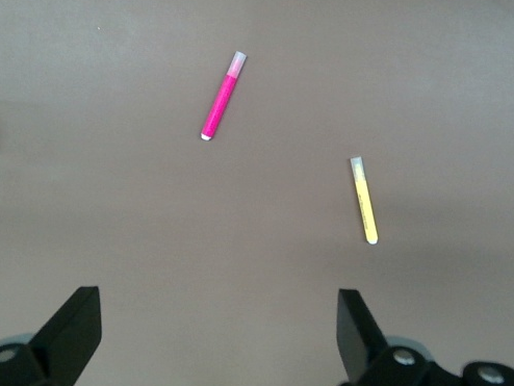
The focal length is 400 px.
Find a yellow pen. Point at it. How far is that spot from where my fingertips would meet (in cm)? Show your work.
Where the fingertips would meet: pixel (223, 299), depth ≈ 16.4 cm
Yellow pen: pixel (364, 201), depth ≈ 58.8 cm
Forward = object depth − fingertip depth = 58.8 − 16.4 = 42.4 cm
Right of the fingertips ≈ 17.8 cm
Down from the fingertips ≈ 1.2 cm
Distance = √(forward² + right² + down²) = √(42.4² + 17.8² + 1.2²) = 46.0 cm
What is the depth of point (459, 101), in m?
0.57
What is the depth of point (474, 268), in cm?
60.6
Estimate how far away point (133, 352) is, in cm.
63.6
